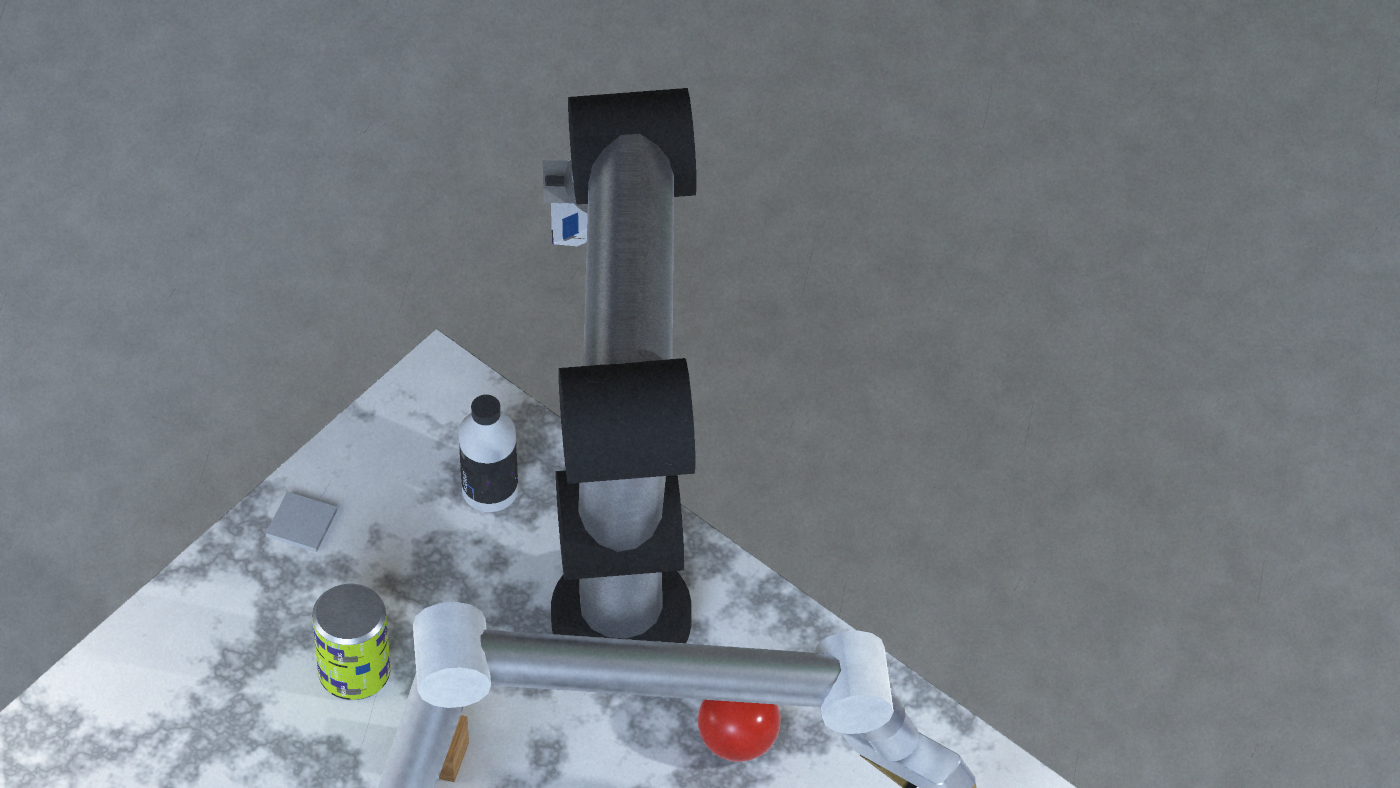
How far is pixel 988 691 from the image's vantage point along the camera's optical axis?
602.6 centimetres

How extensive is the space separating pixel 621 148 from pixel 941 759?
687 millimetres

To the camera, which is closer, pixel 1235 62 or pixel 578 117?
pixel 578 117

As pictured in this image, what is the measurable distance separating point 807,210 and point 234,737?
1.550 m

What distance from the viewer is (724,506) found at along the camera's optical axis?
618.4 cm

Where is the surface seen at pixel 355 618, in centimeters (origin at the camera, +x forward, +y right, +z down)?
(510.7, -34.6, 22.5)

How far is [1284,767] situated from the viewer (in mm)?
5964

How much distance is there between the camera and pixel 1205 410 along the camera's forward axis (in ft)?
20.575

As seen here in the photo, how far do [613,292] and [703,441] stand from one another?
55.05 inches

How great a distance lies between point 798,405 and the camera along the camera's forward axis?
6274mm

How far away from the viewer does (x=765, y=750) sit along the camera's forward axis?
201.13 inches

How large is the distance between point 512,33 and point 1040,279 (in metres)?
0.783

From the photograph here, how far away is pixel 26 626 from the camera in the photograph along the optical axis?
6077 millimetres

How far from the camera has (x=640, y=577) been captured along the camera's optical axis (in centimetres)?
510.5

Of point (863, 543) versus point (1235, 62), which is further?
point (1235, 62)

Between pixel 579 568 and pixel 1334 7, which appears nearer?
pixel 579 568

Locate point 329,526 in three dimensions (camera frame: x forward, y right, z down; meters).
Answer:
(5.308, -0.386, 0.138)

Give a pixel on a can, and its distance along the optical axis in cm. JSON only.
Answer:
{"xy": [351, 641], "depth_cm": 509.3}
